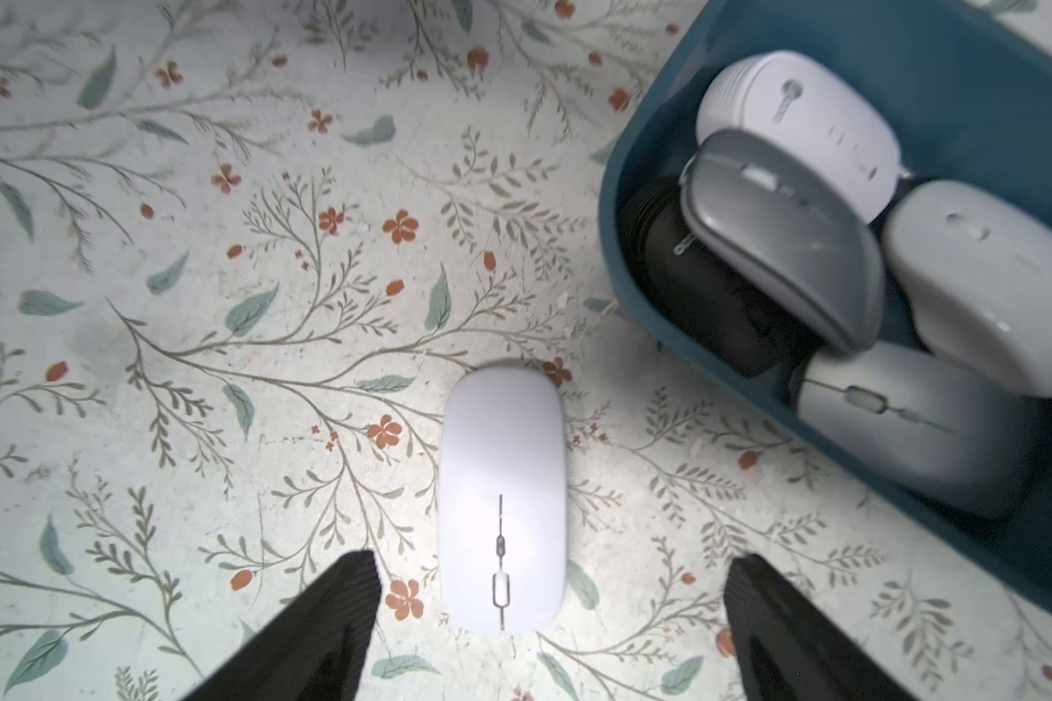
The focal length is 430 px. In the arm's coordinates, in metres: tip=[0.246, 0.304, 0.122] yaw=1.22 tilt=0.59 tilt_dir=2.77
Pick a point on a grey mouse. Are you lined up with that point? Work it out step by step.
Grey mouse: at (931, 426)
Where the gripper would land: (556, 485)
Offset right in the picture ≈ 0.162 m
Offset up in the picture ≈ 0.024 m
Picture right, in the arm's axes = (cos(yaw), sin(yaw)) = (cos(1.22), sin(1.22)) = (0.344, 0.939)
Picture up, in the arm's axes = (-sin(yaw), cos(yaw)) = (-0.939, 0.344)
Move = offset right * picture right + offset up * picture up = 0.162 * (0.344, 0.939) + 0.024 * (-0.939, 0.344) = (0.033, 0.160) m
Goal = tip + move = (0.246, 0.304) + (0.033, 0.160) = (0.279, 0.464) m
Length of the move = sqrt(0.033^2 + 0.160^2) = 0.163 m
Lined up (within 0.02 m)? 0.163 >= 0.02, so no
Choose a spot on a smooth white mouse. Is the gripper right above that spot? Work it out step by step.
Smooth white mouse: at (501, 497)
Where the gripper would land: (556, 485)
Offset right in the picture ≈ -0.024 m
Offset up in the picture ≈ -0.004 m
Picture right, in the arm's axes = (cos(yaw), sin(yaw)) = (cos(1.22), sin(1.22)) = (0.344, 0.939)
Picture up, in the arm's axes = (-sin(yaw), cos(yaw)) = (-0.939, 0.344)
Move = offset right * picture right + offset up * picture up = -0.024 * (0.344, 0.939) + (-0.004) * (-0.939, 0.344) = (-0.004, -0.024) m
Goal = tip + move = (0.246, 0.304) + (-0.004, -0.024) = (0.242, 0.280) m
Length of the move = sqrt((-0.004)^2 + (-0.024)^2) = 0.024 m
Lined up (within 0.02 m)? 0.024 >= 0.02, so no
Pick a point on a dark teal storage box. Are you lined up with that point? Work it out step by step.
Dark teal storage box: at (999, 123)
Where the gripper would land: (556, 485)
Offset right in the picture ≈ 0.189 m
Offset up in the picture ≈ 0.145 m
Picture right, in the arm's axes = (cos(yaw), sin(yaw)) = (cos(1.22), sin(1.22)) = (0.344, 0.939)
Picture up, in the arm's axes = (-sin(yaw), cos(yaw)) = (-0.939, 0.344)
Move = offset right * picture right + offset up * picture up = 0.189 * (0.344, 0.939) + 0.145 * (-0.939, 0.344) = (-0.071, 0.227) m
Goal = tip + move = (0.246, 0.304) + (-0.071, 0.227) = (0.175, 0.531) m
Length of the move = sqrt((-0.071)^2 + 0.227^2) = 0.238 m
Lined up (within 0.02 m)? 0.238 >= 0.02, so no
